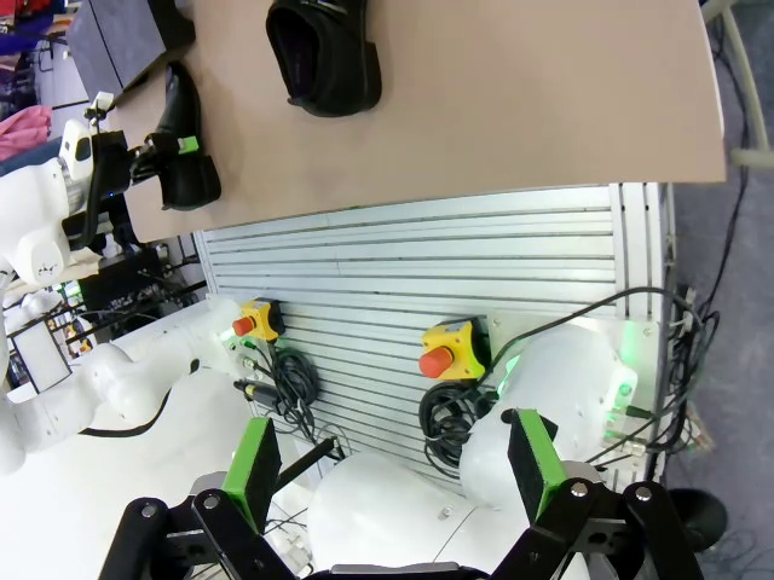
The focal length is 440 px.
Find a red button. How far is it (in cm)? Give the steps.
Pixel: (433, 363)
Opposite edges: (423, 373), (448, 348)
Span in the image = √((448 − 423)² + (373 − 348)²) = 35 px
Actual span ≈ 4.9 cm
Depth = focal length × actual span / span in the image = 440 × 4.9 / 35 = 61.6 cm
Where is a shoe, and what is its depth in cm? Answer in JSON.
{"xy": [329, 63], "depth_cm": 37.9}
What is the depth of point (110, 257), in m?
2.90
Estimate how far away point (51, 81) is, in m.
3.27
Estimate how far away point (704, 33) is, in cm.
23.5
